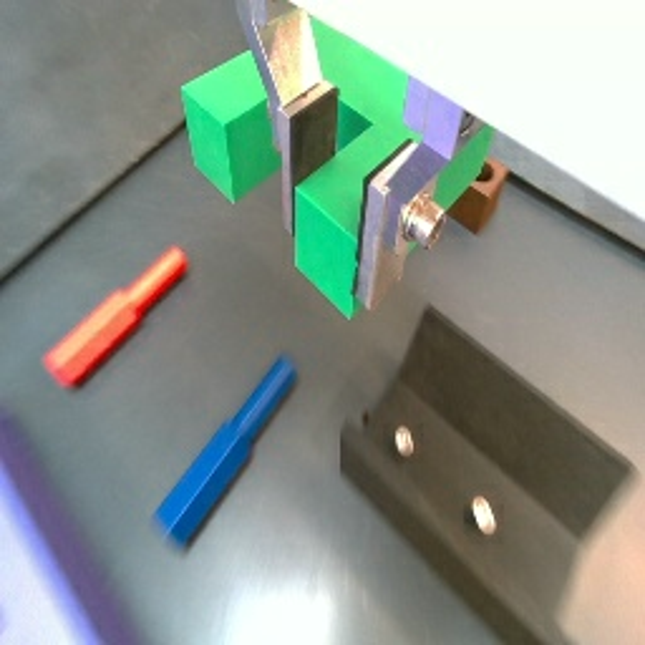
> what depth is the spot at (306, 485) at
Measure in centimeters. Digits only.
23
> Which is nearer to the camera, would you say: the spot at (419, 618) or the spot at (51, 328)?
spot at (419, 618)
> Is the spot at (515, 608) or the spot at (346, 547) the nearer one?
spot at (515, 608)
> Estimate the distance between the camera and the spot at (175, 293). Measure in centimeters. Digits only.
30
